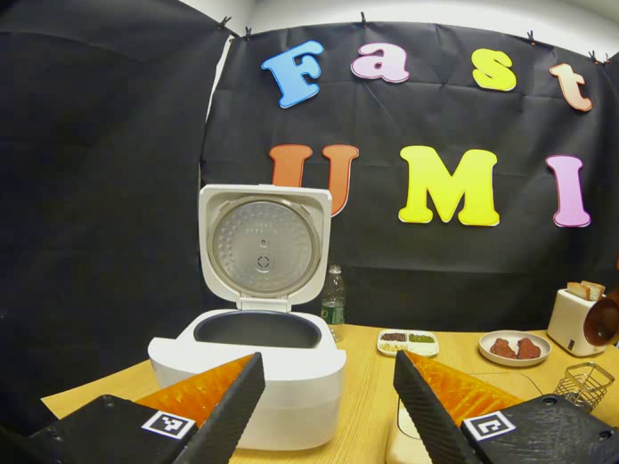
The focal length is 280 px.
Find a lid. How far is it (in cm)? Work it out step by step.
Pixel: (264, 223)
Edges: (200, 244), (327, 250)
Span in the image = √((327 − 200)² + (250 − 244)²) = 127 px
Physical span ≈ 22.5 cm
Depth = focal length × physical span / span in the image = 280 × 22.5 / 127 = 49.6 cm
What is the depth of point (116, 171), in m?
0.64
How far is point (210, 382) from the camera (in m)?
0.10
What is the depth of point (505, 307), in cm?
79.2
